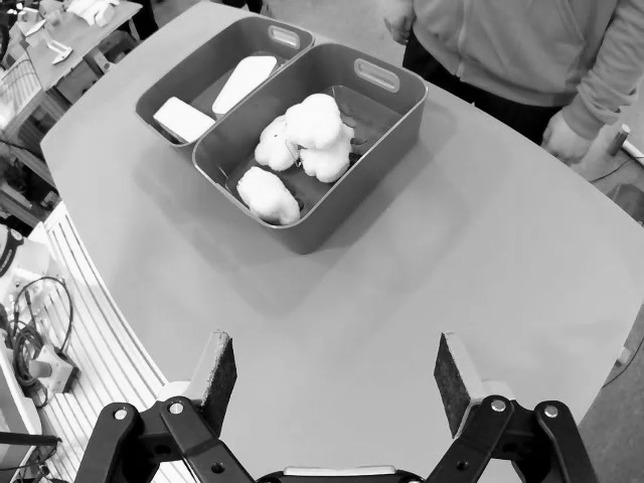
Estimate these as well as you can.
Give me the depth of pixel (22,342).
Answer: 0.654 metres
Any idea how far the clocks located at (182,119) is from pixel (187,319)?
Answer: 0.290 metres
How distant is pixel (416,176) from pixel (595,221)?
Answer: 0.268 metres
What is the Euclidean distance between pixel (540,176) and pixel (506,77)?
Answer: 0.192 metres
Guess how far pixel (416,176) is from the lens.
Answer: 0.478 metres
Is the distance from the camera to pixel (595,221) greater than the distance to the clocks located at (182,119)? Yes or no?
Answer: No
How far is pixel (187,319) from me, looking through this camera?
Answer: 0.457 metres
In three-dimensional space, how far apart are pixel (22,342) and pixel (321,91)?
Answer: 0.889 metres
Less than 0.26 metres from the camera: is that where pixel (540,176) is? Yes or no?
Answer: No
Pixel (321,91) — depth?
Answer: 0.558 metres
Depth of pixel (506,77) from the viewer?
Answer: 0.505 metres
